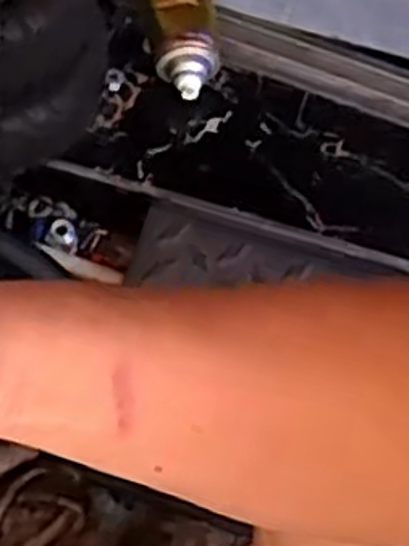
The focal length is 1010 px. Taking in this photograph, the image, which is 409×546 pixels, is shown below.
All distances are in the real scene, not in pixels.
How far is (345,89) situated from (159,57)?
196 mm

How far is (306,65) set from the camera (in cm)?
104.9

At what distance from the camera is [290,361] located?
0.359 metres

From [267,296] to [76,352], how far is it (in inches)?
2.94

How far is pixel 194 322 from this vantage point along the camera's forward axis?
34.5 cm

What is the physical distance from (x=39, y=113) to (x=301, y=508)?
0.573 m

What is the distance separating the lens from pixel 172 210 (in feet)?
3.076

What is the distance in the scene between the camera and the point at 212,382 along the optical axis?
349 mm

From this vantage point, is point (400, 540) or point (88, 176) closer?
point (400, 540)

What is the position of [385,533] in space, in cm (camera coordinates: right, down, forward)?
(6.6, 9.5, 39.6)

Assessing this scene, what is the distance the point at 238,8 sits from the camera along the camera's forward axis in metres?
1.098

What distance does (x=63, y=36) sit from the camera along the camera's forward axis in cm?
87.5

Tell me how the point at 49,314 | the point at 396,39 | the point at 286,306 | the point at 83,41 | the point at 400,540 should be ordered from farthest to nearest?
1. the point at 396,39
2. the point at 83,41
3. the point at 400,540
4. the point at 286,306
5. the point at 49,314

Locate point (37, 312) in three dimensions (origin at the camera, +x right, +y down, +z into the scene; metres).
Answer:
(-0.053, 0.012, 0.322)

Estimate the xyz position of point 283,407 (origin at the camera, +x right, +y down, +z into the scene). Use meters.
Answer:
(0.027, 0.046, 0.362)

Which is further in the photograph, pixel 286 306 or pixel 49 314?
pixel 286 306

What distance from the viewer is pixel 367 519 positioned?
1.283ft

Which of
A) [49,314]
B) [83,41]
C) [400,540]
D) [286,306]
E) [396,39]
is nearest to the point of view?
[49,314]

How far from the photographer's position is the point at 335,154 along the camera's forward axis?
0.992 metres

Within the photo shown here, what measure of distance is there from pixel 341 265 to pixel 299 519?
0.567m

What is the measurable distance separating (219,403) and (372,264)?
609mm

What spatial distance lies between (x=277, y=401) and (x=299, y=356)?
1.7 centimetres

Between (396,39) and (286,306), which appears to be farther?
(396,39)
